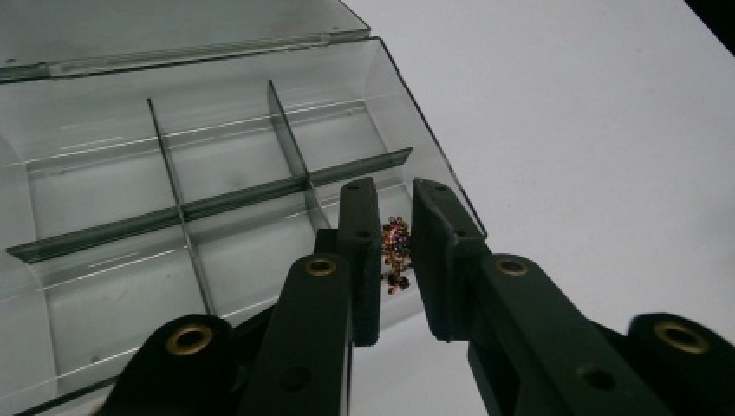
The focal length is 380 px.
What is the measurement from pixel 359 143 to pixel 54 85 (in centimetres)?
14.3

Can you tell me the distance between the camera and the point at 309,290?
6.8 centimetres

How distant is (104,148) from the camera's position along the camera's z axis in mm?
185

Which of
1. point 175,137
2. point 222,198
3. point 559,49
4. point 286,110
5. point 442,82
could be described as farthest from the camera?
point 559,49

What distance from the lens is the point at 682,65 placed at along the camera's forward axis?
359 millimetres

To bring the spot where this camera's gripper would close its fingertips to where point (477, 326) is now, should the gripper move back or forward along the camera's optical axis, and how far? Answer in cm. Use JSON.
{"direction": "back", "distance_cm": 3.4}

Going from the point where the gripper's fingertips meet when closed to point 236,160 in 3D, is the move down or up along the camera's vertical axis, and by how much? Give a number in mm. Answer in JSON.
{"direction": "up", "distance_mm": 28}

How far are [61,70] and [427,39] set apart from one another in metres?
0.221

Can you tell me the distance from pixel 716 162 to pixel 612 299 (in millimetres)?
190

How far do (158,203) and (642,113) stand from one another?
0.363m

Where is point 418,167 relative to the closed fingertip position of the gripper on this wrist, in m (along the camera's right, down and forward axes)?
(0.017, -0.024, 0.089)

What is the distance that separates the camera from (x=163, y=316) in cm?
16.3

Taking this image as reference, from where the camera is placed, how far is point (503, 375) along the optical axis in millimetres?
68

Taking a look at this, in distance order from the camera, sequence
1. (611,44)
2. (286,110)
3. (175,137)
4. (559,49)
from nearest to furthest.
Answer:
(175,137) < (286,110) < (559,49) < (611,44)

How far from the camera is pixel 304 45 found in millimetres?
190

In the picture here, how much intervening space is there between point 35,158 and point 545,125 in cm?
30.3

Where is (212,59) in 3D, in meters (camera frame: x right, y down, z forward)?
(-0.073, -0.070, 0.175)

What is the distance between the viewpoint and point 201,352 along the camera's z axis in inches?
2.27

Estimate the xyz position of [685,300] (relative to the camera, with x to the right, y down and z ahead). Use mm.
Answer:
(207, 60, 242)

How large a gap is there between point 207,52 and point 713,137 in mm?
403

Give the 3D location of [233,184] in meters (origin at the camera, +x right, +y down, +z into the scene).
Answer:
(-0.070, -0.012, 0.195)

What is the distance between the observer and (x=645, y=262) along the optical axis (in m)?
0.246

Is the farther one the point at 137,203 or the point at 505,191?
the point at 505,191

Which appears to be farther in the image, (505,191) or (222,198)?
(505,191)

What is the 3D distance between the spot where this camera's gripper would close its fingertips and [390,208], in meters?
0.100

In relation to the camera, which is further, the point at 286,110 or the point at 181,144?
the point at 286,110

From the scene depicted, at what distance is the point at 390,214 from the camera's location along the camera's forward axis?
0.210m
